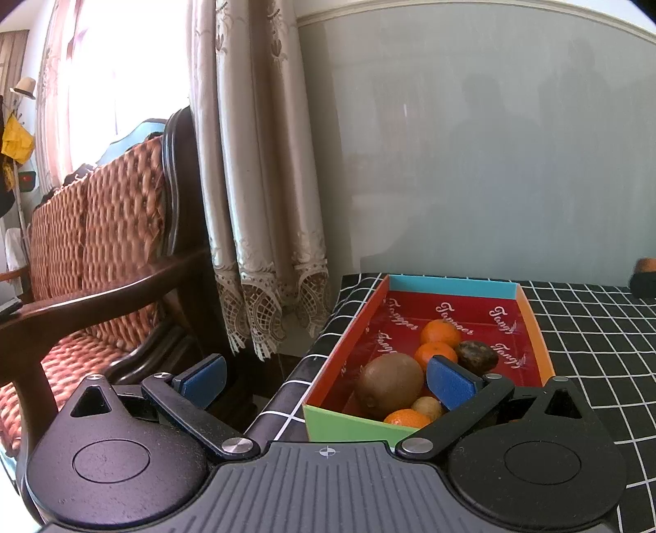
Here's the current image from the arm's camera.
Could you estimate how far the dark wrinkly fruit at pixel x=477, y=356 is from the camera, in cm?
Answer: about 24.1 cm
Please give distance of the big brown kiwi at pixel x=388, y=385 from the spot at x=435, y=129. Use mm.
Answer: about 451 mm
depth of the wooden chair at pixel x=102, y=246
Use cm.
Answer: about 67.2 cm
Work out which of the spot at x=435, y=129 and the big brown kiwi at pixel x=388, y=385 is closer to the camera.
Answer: the big brown kiwi at pixel x=388, y=385
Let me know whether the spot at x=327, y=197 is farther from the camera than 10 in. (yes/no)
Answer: yes
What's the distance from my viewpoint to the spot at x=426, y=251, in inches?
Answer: about 21.7 in
